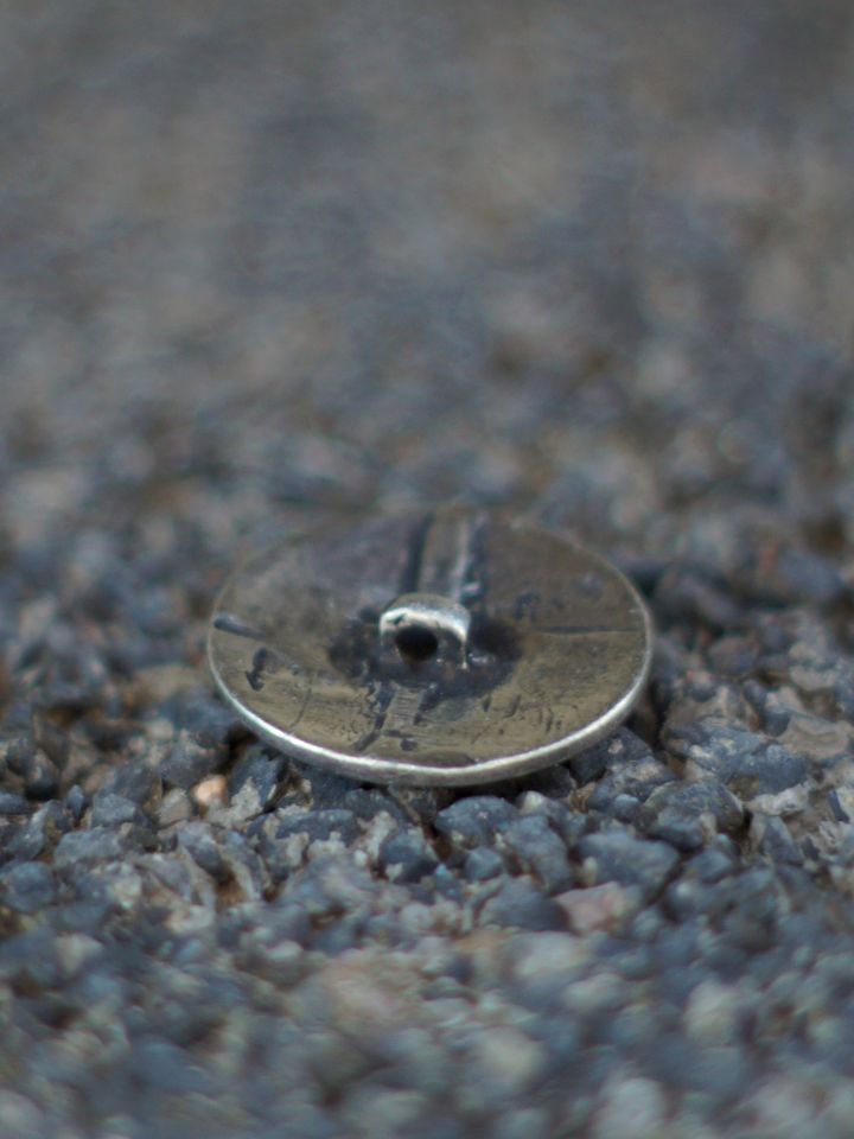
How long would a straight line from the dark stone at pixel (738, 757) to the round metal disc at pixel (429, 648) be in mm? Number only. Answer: 16
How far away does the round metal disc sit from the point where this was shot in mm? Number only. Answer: 93
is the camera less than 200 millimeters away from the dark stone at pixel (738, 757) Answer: Yes
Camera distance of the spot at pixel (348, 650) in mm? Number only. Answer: 94
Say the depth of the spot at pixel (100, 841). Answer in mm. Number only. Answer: 90
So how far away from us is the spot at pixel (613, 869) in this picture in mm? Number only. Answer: 87
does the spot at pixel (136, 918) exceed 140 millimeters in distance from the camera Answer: No
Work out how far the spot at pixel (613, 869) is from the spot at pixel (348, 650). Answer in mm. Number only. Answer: 17
